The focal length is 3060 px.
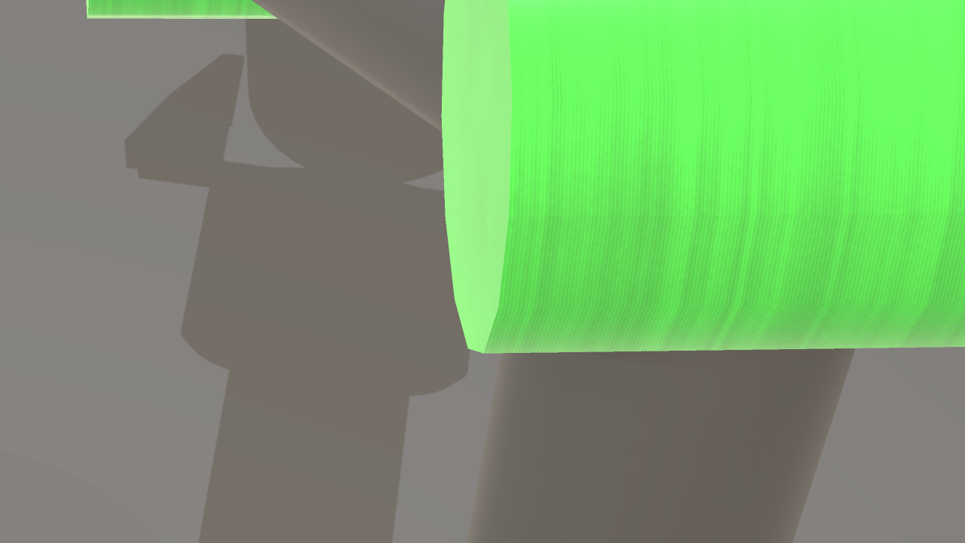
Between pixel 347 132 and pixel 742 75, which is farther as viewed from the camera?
pixel 347 132

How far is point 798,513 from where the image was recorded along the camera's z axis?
488 mm

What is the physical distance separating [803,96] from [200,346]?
0.555m

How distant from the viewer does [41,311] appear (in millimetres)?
939

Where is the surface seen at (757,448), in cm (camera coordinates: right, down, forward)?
(4.1, 2.6, 45.7)

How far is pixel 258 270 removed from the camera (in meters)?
0.958

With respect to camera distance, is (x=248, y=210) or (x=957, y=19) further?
(x=248, y=210)

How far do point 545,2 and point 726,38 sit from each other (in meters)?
0.024

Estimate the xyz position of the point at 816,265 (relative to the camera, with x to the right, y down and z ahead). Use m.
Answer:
(0.045, -0.001, 0.410)

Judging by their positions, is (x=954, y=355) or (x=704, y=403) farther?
(x=954, y=355)

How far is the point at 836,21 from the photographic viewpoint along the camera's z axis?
0.403 metres

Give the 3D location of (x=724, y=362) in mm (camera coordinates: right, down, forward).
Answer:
(35, 13, 437)

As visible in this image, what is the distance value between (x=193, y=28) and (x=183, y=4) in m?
0.380

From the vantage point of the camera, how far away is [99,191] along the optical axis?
971 mm

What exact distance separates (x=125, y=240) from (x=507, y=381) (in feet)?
1.631

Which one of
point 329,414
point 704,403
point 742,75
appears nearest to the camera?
point 742,75

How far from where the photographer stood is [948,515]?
36.55 inches

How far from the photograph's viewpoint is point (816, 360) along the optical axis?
17.48 inches

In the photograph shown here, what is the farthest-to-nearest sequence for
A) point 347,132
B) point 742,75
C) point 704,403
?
point 347,132 → point 704,403 → point 742,75

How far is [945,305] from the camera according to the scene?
41.8 centimetres

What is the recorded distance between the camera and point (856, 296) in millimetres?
414

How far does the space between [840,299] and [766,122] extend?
0.030 meters

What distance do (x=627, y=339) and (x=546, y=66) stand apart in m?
0.045
